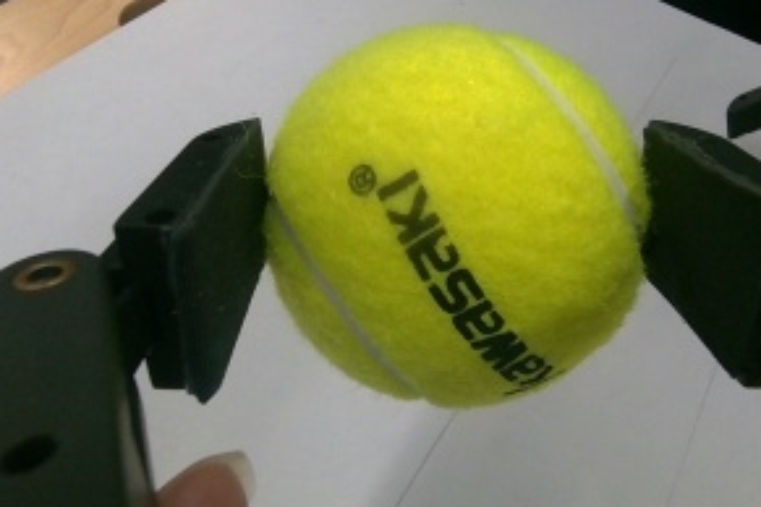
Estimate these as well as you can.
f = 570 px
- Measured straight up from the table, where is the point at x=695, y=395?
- roughly 0mm
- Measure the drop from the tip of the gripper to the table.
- roughly 162mm
